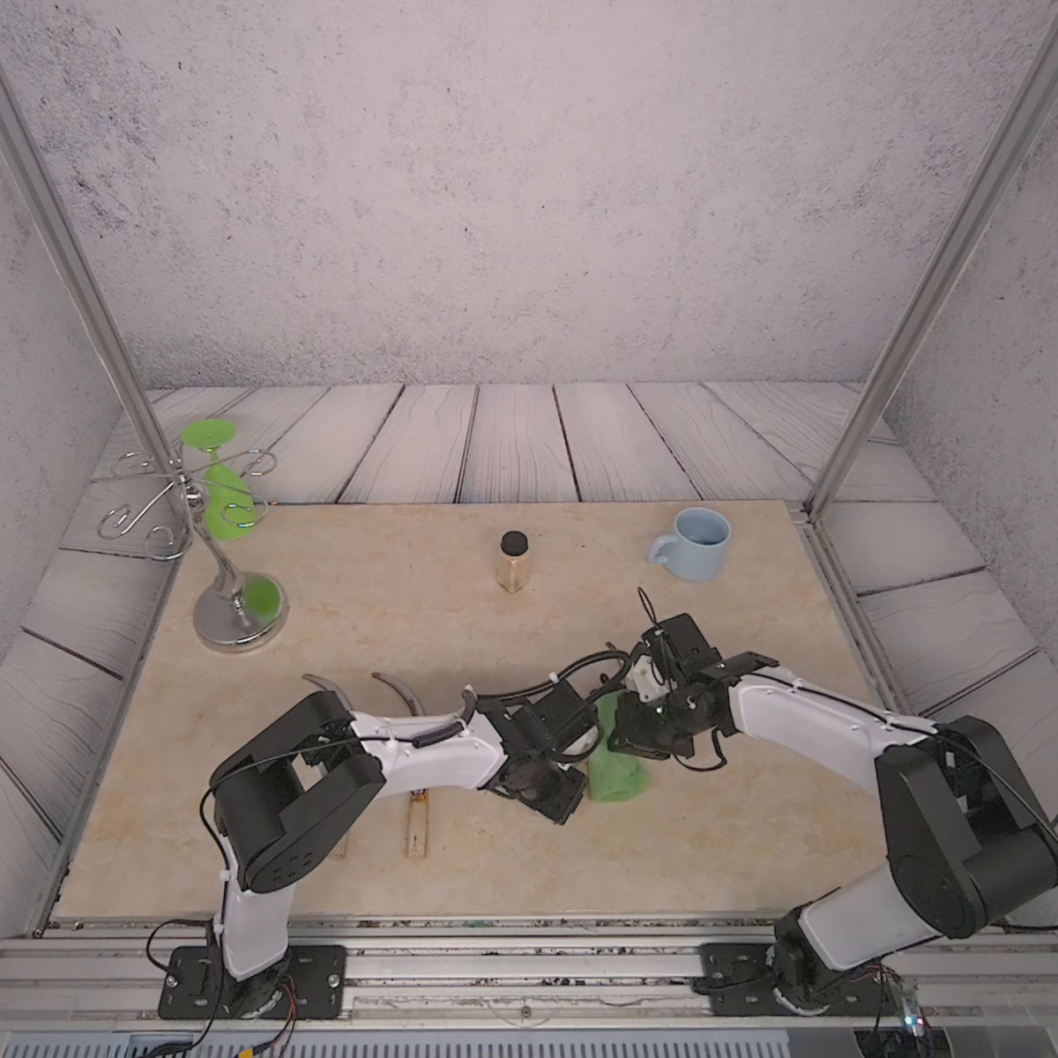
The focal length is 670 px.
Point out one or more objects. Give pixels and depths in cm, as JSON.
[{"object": "aluminium rail frame", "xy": [581, 987], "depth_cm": 75.8}, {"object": "silver metal glass rack", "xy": [241, 613], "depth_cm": 107.6}, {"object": "small jar black lid", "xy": [512, 554], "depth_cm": 105.4}]
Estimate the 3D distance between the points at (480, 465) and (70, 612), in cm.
68.3
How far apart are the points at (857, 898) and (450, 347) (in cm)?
85.2
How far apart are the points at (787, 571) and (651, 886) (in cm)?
59.8
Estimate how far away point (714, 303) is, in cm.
97.7
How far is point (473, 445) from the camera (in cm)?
117.6
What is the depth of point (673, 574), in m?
1.133
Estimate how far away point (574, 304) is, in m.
0.985
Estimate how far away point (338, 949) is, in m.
0.763
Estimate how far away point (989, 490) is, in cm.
87.3
